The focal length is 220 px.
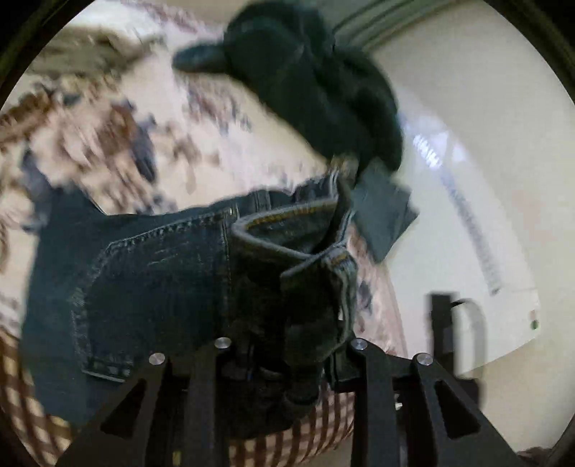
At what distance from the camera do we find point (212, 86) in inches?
17.78

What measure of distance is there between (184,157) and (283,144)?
0.309 m

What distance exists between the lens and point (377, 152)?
28.29 inches

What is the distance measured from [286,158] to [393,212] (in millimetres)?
401

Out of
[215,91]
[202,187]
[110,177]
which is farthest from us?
[215,91]

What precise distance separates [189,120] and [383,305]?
67.1cm

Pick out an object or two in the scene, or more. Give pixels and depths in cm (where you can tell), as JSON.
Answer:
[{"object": "folded grey cloth", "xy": [384, 215], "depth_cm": 67.9}, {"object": "white wall", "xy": [509, 107]}]

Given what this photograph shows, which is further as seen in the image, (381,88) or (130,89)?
(381,88)

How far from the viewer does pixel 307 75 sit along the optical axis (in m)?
0.500

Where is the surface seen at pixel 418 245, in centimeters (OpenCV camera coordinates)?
(42.9, 1.2, 64.3)

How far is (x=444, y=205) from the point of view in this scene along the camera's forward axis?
0.610m

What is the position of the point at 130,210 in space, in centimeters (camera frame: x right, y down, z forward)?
(-19.7, -3.9, 22.1)

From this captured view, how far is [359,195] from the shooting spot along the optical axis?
64.5cm

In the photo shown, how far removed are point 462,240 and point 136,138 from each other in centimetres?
85.3

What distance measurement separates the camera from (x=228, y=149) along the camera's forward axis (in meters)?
0.394

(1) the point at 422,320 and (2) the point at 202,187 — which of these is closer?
(2) the point at 202,187

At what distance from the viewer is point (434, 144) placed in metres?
0.678

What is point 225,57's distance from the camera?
1.438ft
